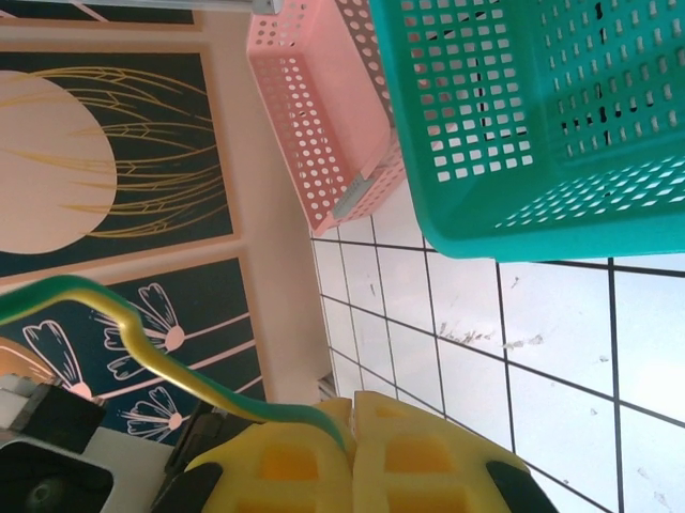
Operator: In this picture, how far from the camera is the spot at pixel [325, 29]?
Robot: 53.0 centimetres
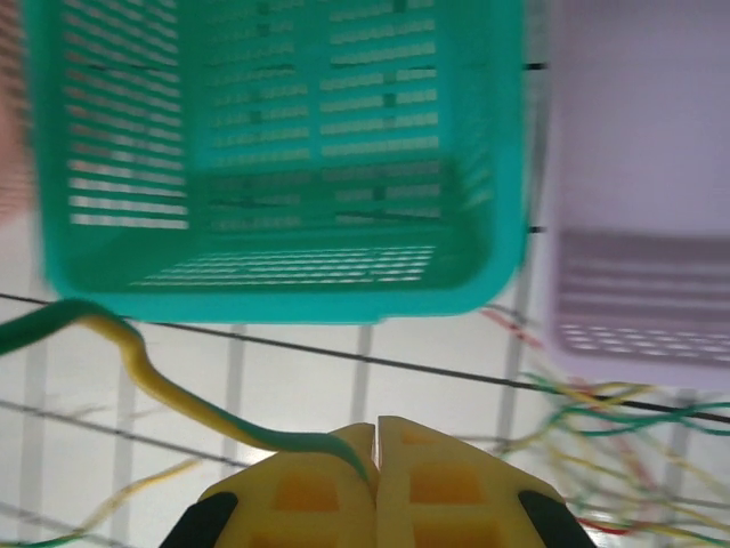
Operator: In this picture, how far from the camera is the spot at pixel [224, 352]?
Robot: 34.7 centimetres
